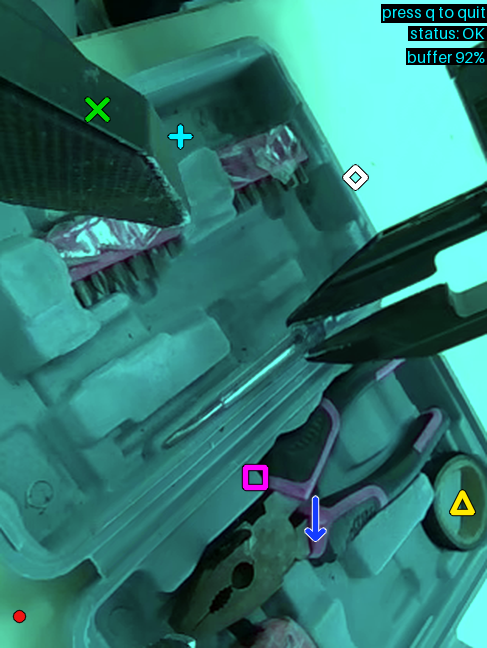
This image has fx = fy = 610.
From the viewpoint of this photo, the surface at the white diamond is 0.296 meters away.
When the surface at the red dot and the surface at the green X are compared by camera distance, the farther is the surface at the red dot.
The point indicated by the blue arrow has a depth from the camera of 0.210 meters.
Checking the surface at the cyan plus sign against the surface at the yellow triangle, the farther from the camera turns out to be the surface at the yellow triangle.
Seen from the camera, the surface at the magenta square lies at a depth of 0.205 meters.
